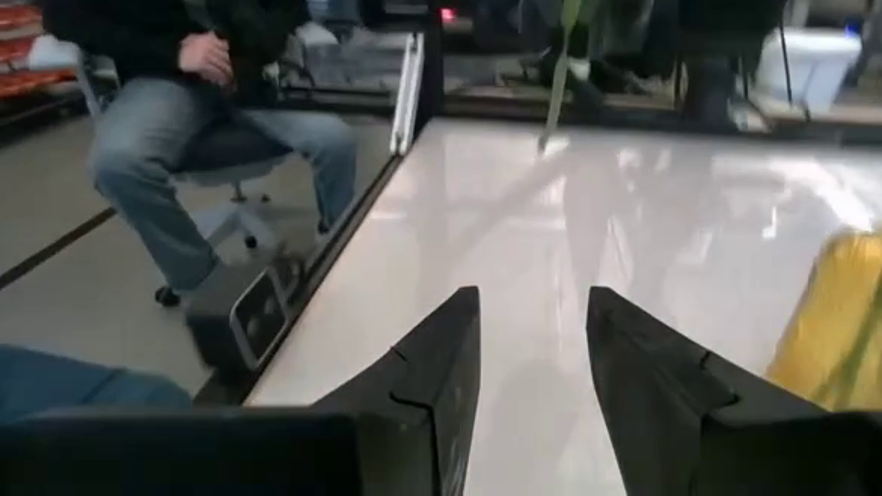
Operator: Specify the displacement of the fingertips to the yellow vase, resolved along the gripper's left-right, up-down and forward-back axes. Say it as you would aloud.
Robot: one hundred fifty millimetres right, then eighty-one millimetres down, then one hundred six millimetres forward
